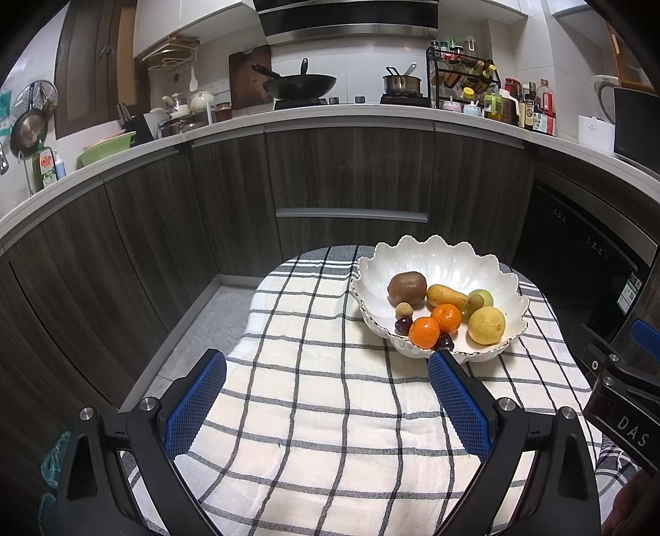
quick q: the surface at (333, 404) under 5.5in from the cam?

No.

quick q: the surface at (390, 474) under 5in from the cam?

No.

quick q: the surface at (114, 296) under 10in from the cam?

No.

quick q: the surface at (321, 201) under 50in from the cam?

Yes.

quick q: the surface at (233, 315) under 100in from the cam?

Yes.

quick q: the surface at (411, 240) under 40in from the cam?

Yes.

